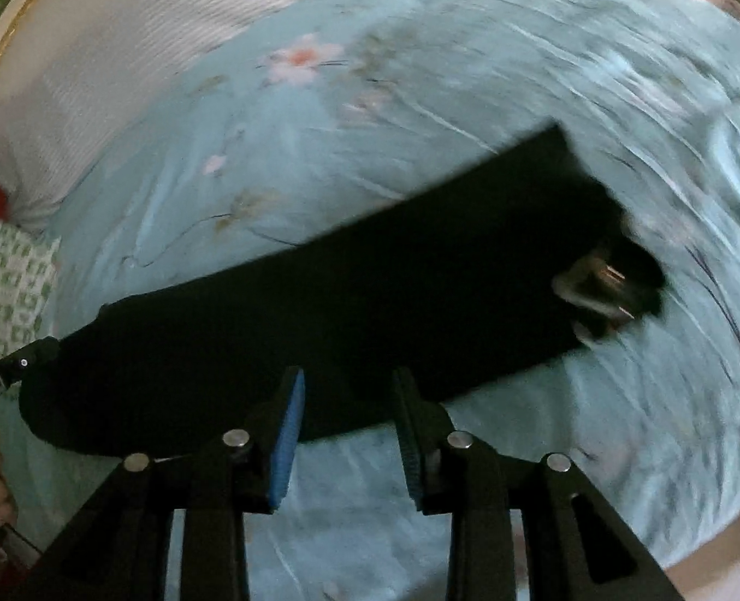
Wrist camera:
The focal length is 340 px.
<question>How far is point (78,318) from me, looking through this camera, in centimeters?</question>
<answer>about 33.9 centimeters</answer>
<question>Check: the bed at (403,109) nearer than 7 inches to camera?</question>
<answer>nope</answer>
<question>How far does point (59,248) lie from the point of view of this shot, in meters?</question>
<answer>about 0.451 meters</answer>
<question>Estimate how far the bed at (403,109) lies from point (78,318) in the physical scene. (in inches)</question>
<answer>about 19.0 inches</answer>
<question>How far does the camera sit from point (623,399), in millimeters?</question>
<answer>about 111 millimeters</answer>
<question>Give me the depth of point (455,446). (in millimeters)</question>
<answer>about 76 millimeters</answer>
